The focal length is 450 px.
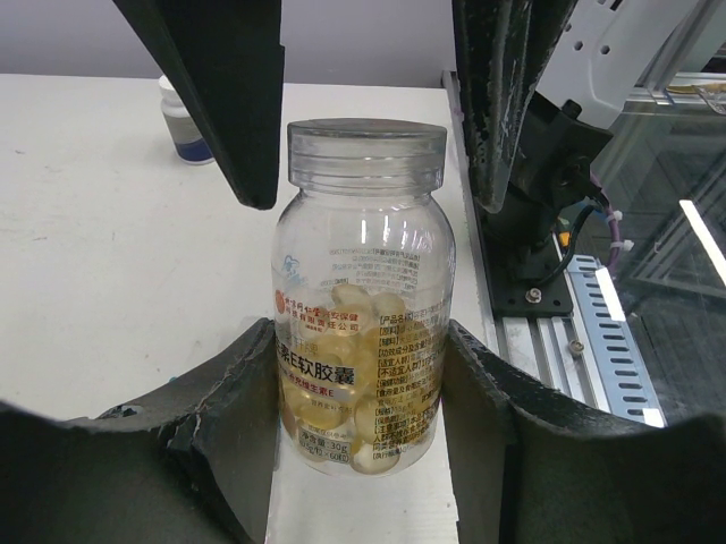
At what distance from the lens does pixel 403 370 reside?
0.113 metres

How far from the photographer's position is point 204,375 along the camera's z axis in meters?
0.095

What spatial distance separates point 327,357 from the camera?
11.1 cm

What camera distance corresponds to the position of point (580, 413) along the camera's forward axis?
2.91 inches

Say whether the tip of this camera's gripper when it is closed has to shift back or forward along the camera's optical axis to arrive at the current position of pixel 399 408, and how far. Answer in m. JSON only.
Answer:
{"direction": "back", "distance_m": 0.033}

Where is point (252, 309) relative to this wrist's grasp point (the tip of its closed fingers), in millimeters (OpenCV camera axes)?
(-95, 10, 230)

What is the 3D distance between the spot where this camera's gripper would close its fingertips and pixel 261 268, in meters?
0.275

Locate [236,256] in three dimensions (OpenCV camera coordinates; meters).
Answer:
(-0.118, -0.018, 0.414)

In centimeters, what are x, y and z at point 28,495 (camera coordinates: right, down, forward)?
(-3.1, 2.0, 4.1)

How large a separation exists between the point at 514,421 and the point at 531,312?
12.99 inches

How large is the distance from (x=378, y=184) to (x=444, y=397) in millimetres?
73

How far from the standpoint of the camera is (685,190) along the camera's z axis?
48.8cm

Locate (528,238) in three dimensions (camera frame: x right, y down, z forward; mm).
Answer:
(147, -34, 396)

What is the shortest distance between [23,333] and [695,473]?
0.446 m

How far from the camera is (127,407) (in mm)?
77

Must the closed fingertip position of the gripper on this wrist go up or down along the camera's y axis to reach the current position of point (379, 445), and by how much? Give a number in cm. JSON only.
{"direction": "down", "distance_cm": 2.7}

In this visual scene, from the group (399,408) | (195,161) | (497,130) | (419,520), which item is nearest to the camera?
(497,130)

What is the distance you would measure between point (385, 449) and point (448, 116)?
51.6 cm

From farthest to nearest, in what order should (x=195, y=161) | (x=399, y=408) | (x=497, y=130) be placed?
(x=195, y=161) > (x=399, y=408) > (x=497, y=130)

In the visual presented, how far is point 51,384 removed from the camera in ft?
1.097

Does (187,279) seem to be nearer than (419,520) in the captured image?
No

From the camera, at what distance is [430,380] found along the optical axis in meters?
0.121

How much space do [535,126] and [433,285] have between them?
0.259m

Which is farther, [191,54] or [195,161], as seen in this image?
[195,161]

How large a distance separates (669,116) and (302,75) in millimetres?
498

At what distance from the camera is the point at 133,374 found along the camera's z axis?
341mm

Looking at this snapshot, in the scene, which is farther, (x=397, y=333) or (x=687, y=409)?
(x=687, y=409)
